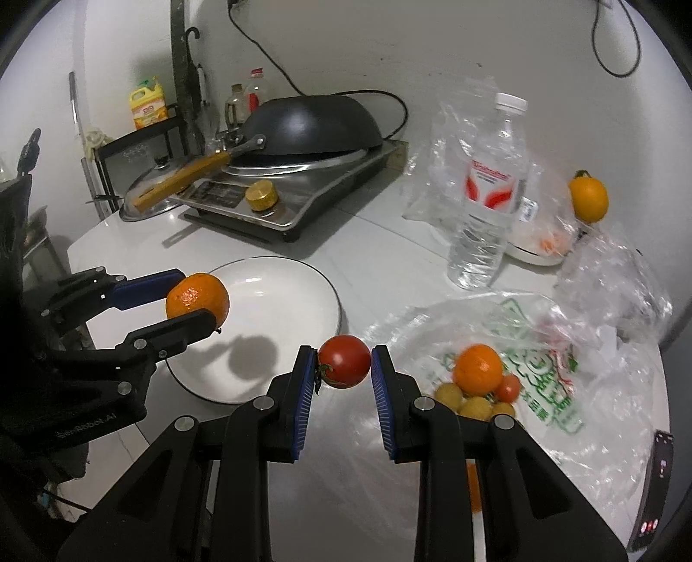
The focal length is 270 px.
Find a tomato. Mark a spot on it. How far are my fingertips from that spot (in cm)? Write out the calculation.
Where the fingertips would meet: pixel (344, 355), depth ≈ 12.9 cm
Tomato: pixel (345, 361), depth ≈ 11.4 cm
Ahead = object depth - fingertip depth = 11.4 - 12.9 = -1.5 cm
Right of the fingertips ≈ 0.0 cm
Down from the fingertips ≈ -0.2 cm
Straight-line distance = √(ahead² + right² + down²) = √((-1.5)² + 0.0² + (-0.2)²) = 1.5 cm
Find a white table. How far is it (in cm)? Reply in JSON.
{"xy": [389, 260], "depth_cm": 34.5}
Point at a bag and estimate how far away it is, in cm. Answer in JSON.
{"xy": [541, 389], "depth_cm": 19.1}
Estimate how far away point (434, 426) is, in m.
0.066
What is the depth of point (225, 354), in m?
0.230
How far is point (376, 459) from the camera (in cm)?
16.4
